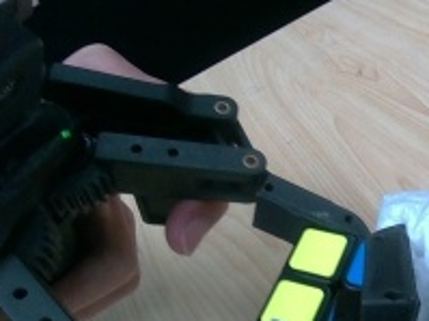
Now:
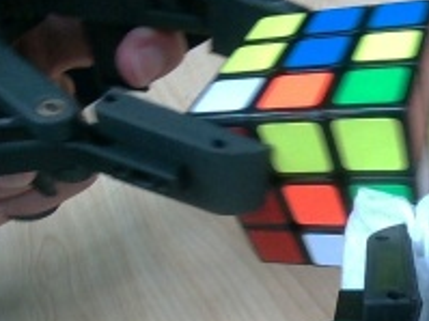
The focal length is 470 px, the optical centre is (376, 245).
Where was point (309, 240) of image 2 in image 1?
moved
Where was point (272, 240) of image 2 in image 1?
moved
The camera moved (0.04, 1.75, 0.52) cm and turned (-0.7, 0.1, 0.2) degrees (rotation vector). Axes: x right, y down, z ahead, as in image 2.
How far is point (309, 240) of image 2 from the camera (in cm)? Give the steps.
Same point in image 1: it moved, so can't triangulate
Depth by eye ~ 13.6 cm
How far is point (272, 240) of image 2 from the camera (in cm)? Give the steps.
Same point in image 1: it moved, so can't triangulate
Depth by eye ~ 13.9 cm
